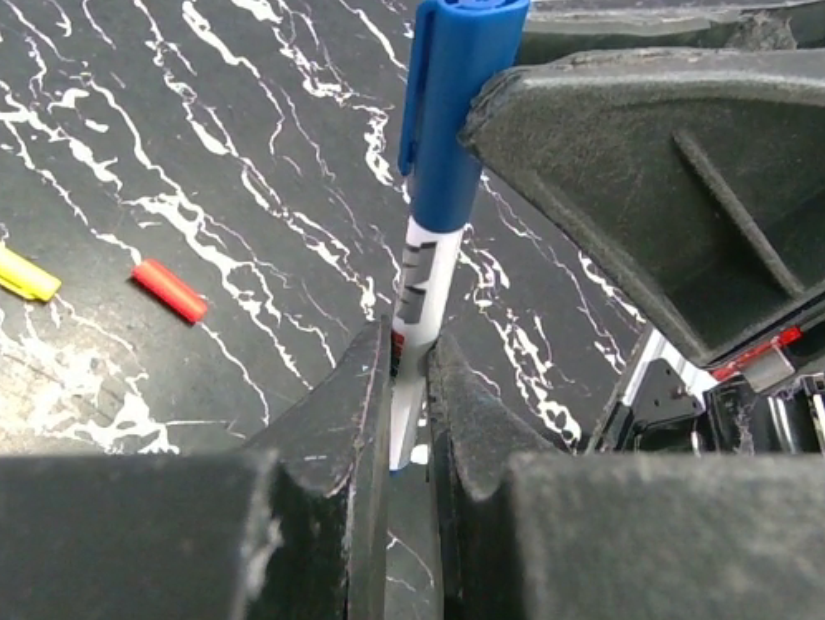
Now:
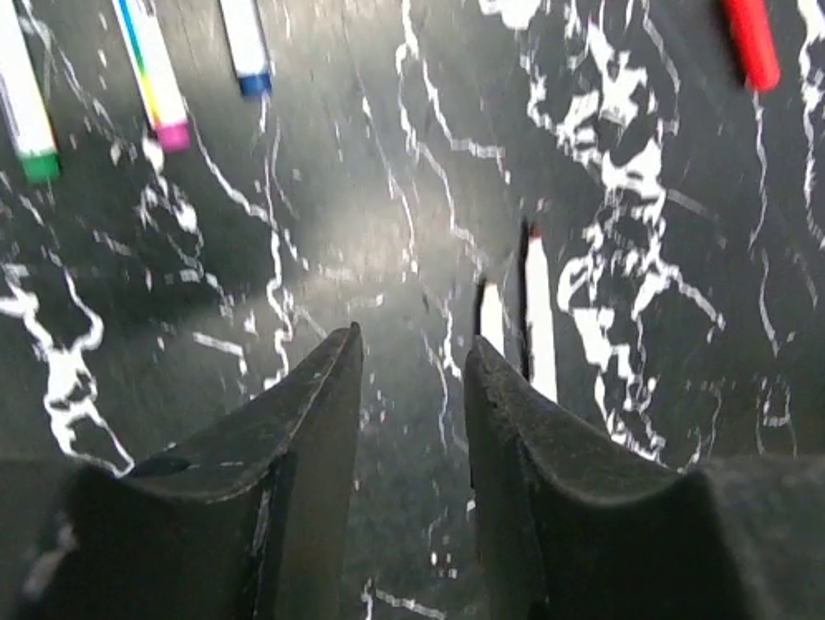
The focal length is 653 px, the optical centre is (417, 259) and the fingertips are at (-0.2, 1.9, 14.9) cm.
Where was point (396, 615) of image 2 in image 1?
out of view
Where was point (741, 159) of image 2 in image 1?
[219, 372]
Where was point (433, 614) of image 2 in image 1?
out of view
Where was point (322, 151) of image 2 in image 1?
out of view
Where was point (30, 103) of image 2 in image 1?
out of view
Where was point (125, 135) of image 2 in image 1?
out of view
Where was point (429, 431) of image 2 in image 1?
out of view
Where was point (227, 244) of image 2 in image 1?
out of view
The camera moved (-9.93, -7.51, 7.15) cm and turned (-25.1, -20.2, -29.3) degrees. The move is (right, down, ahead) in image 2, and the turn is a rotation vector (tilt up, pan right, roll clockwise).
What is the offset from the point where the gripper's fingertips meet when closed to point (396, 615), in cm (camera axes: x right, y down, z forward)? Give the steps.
Same point in image 1: out of view, so can't triangulate
Depth by eye ~ 27.2 cm
Right of the camera ~ -0.9 cm
Down from the camera ~ 15.0 cm
From the fingertips = (right, down, depth) - fingertips = (-0.9, 15.0, 27.2) - (-0.2, 1.9, 14.9) = (-0.7, 13.1, 12.3) cm
Between the fingers? no
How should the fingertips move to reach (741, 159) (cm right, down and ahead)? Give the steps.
Same point in image 1: (219, 372)
Lens distortion: small
Corrected for the turn = (219, 372) rotated by (25.1, 20.2, 29.3) degrees = (490, 37)
Disparity in x = 490 - 741 = -251 px
Pixels from centre = 490 - 417 = 73 px
Depth = (focal length * move right - pixels from centre * move ahead) / disparity = (653 * (-9.93) - 73 * 7.15) / (-251) = (-6484.29 - 521.95) / (-251) = -7006.24 / (-251) = 27.9 cm
Right of the camera ~ 14.0 cm
Down from the camera ~ -4.3 cm
From the fingertips = (right, down, depth) - fingertips = (14.0, -4.3, 27.9) - (-0.2, 1.9, 14.9) = (14.2, -6.2, 13.0) cm
Between the fingers? no
